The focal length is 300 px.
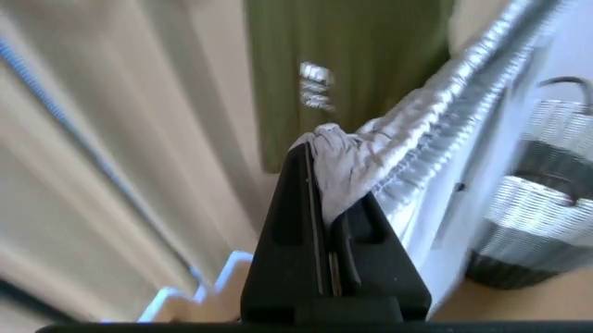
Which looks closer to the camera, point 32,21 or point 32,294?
point 32,21

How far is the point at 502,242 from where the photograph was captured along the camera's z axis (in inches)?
27.26

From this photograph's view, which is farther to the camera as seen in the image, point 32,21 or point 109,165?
point 109,165

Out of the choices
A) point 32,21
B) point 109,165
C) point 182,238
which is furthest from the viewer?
point 182,238

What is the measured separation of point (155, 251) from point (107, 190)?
21.5cm

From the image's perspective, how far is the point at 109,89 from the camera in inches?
17.92

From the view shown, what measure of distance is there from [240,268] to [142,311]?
295 mm

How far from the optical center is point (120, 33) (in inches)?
16.29

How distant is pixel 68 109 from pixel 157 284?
1.696 feet

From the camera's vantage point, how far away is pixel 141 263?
691mm

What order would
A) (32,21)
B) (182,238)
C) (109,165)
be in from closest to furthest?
(32,21) < (109,165) < (182,238)

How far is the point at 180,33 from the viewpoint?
460mm

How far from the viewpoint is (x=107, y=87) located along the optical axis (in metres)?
0.452

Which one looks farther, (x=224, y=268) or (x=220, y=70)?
(x=224, y=268)

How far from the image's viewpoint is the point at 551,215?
60.5cm

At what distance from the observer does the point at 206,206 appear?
2.299 feet

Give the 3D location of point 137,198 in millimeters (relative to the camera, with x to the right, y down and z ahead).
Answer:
(-304, 63, 578)

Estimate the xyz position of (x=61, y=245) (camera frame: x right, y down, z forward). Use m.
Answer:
(-0.452, 0.155, 0.576)

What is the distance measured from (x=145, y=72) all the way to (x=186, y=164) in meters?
0.197

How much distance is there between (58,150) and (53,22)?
18.2 cm

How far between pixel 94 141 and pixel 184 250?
365 millimetres

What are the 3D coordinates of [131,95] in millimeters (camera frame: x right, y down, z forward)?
(-259, -110, 473)

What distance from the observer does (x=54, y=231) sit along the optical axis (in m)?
0.550
